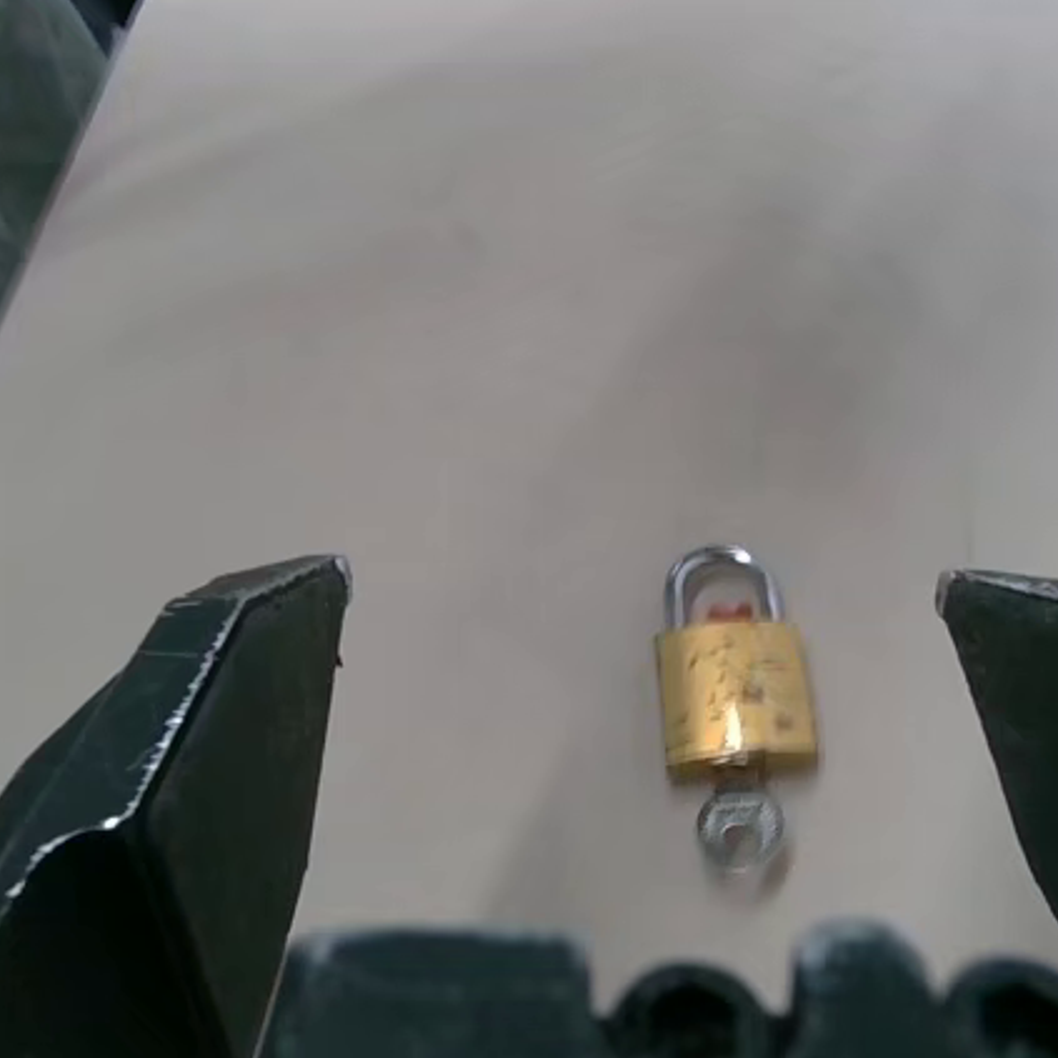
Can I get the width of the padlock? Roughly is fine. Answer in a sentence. The span of the padlock from edge to edge is 22mm.
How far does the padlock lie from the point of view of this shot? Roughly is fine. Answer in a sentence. From the lens, the padlock is about 145mm away.
